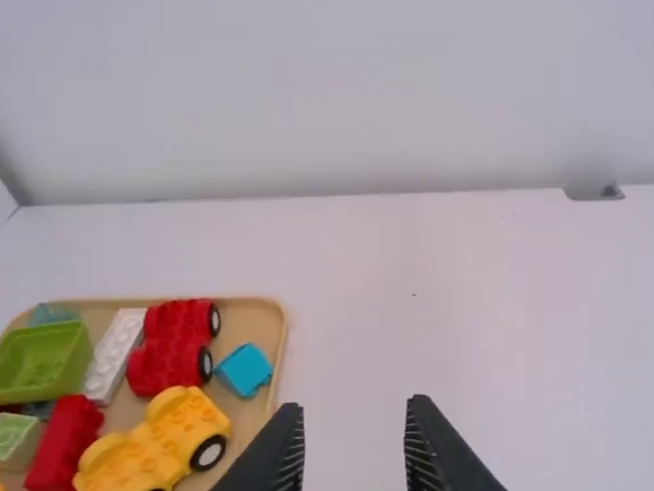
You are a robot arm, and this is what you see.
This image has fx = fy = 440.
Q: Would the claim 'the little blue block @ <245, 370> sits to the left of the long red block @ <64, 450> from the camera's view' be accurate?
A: No
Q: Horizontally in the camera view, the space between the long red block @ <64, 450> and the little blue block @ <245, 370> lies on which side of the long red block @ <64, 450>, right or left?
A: Right
